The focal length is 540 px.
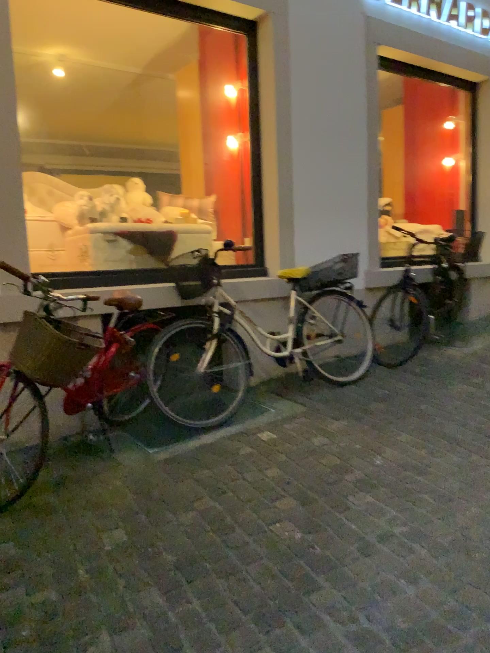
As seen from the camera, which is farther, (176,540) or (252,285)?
(252,285)

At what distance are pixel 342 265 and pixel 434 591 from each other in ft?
7.89

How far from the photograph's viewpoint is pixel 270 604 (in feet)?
5.89

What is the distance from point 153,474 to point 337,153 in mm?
3015

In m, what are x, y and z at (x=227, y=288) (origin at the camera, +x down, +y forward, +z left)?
(-0.23, 4.01, 0.12)

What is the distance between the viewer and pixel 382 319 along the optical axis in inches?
179

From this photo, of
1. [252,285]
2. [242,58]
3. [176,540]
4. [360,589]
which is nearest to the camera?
[360,589]

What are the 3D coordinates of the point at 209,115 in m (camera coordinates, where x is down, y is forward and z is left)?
(-1.81, 4.78, 0.31)

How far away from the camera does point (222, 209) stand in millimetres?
4840

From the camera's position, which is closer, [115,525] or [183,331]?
[115,525]

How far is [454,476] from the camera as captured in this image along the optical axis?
2557 mm

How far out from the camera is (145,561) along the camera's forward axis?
207cm

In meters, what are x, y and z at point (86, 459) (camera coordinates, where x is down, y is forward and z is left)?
(0.76, 2.94, 0.85)

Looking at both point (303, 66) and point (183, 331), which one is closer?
point (183, 331)

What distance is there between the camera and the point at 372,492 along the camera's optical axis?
2455 mm

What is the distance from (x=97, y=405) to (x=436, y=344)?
305 centimetres

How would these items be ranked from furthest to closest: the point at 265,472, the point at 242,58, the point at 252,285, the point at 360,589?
the point at 242,58, the point at 252,285, the point at 265,472, the point at 360,589

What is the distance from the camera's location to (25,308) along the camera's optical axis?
243 centimetres

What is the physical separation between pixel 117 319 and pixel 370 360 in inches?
78.1

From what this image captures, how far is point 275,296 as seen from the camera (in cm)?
403

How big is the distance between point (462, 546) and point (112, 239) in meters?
2.84

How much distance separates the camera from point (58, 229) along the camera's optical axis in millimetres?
3338

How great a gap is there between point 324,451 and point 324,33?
3394mm
